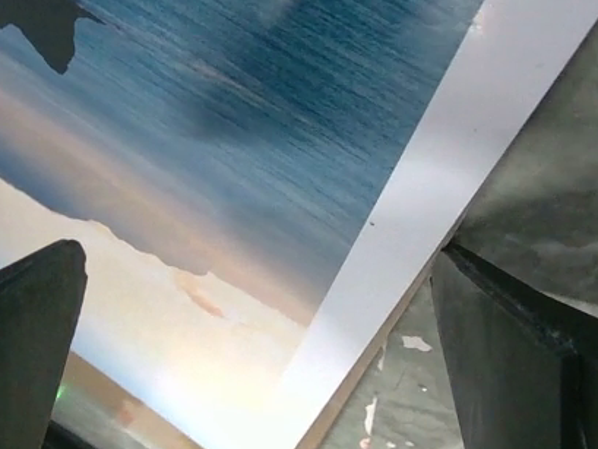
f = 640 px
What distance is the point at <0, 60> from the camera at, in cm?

18.7 cm.

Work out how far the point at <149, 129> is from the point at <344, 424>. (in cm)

12.7 cm.

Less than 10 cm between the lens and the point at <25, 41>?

No.

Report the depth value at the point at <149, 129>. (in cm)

17.3 cm.

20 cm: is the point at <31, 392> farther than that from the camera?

No.

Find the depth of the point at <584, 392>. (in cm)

7.7 cm.

